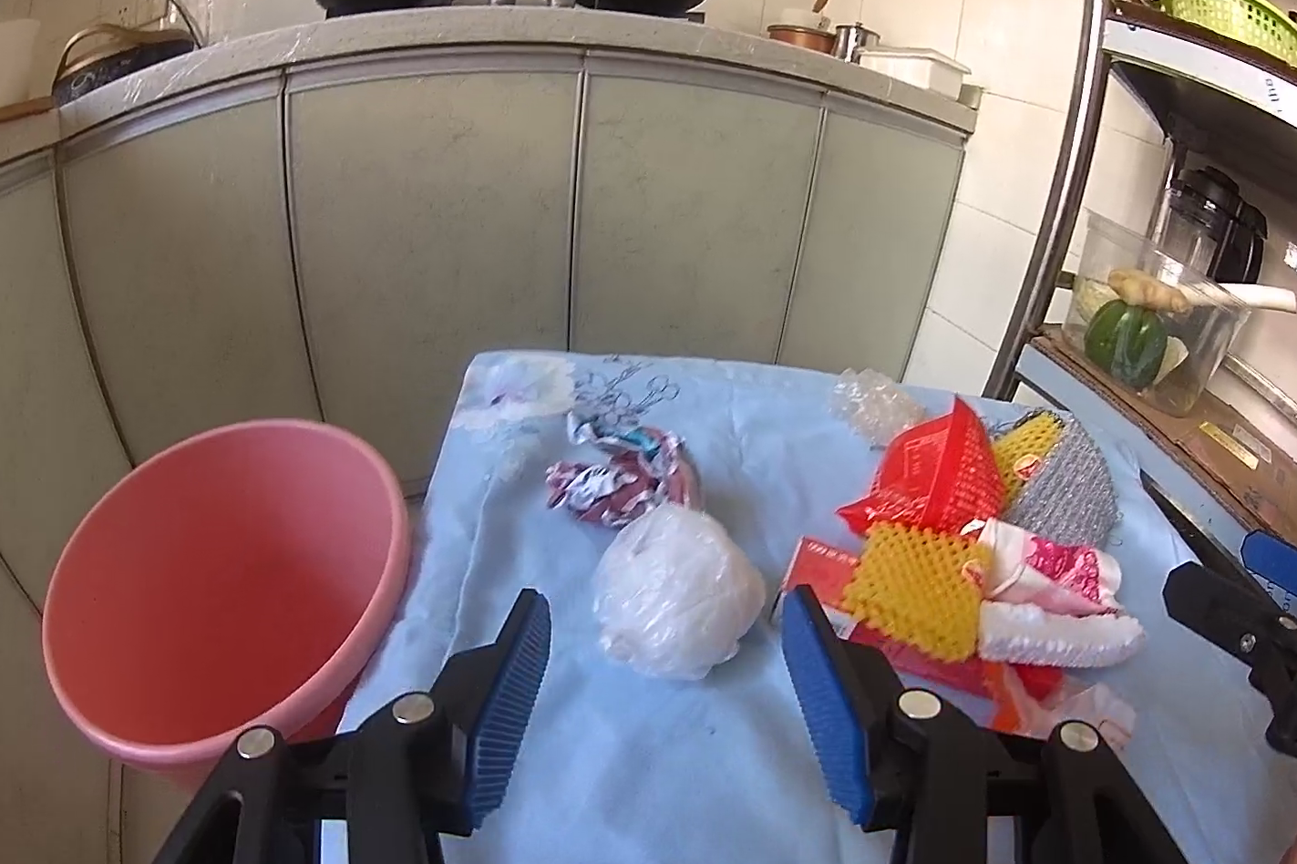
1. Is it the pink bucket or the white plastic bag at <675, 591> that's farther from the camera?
pink bucket
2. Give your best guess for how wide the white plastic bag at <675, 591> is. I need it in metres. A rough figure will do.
0.06
